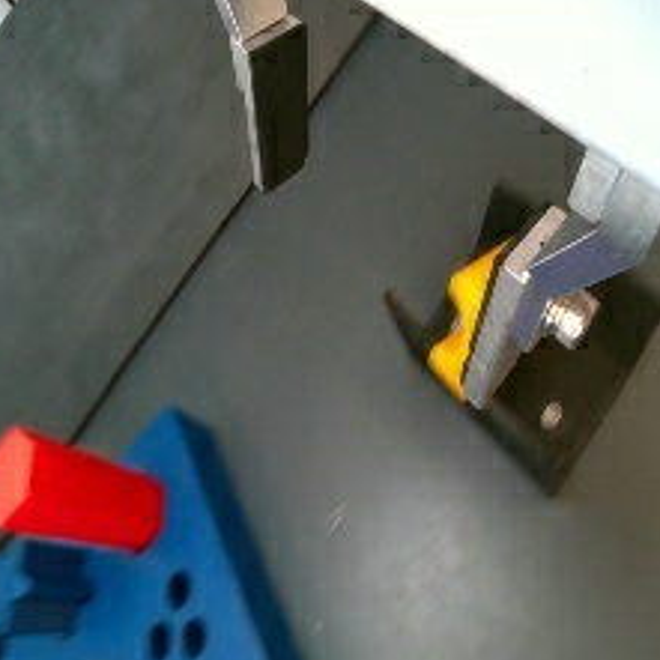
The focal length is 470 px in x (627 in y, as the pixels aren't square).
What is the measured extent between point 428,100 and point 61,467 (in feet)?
1.149

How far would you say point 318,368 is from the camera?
37.2 centimetres

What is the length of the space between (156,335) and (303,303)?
0.152 meters

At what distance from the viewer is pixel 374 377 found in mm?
352

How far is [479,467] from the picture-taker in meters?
0.305

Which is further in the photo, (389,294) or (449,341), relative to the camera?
(389,294)

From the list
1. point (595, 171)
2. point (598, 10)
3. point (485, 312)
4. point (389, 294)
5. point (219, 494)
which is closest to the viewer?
point (598, 10)

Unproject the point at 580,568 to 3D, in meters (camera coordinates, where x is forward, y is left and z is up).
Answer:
(0.266, -0.148, -0.106)

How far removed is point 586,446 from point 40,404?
450 millimetres

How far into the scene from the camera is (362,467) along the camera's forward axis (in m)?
0.334

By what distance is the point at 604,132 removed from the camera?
0.067 meters

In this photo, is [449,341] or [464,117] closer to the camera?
[449,341]

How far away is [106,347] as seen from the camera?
437 millimetres

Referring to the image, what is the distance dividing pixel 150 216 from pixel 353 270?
0.193m

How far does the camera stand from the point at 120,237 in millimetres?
429

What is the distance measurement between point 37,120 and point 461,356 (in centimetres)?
38.1

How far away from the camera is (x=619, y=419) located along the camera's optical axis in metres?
0.282

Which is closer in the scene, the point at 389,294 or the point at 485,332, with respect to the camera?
the point at 485,332

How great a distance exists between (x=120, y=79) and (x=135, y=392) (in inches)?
8.22

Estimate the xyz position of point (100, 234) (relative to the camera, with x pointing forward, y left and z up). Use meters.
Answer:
(0.424, 0.206, 0.064)

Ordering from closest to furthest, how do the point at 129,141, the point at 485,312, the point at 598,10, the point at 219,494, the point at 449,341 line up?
the point at 598,10, the point at 485,312, the point at 449,341, the point at 219,494, the point at 129,141

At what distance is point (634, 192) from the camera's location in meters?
0.083

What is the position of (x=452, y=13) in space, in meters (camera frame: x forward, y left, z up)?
(0.077, -0.020, 0.039)
